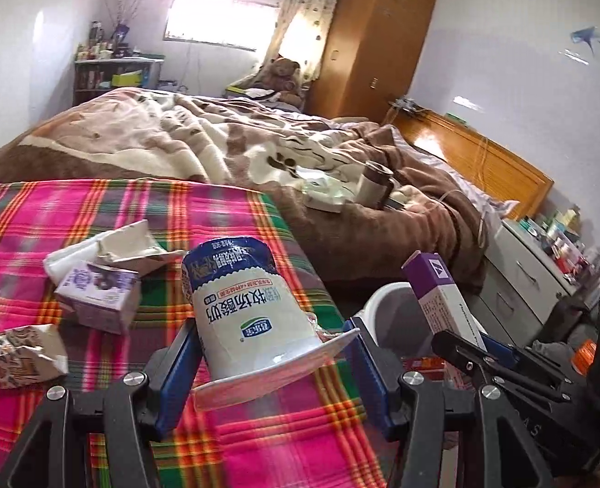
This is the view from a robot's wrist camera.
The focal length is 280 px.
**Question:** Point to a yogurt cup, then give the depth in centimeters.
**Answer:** (251, 318), 9.6 cm

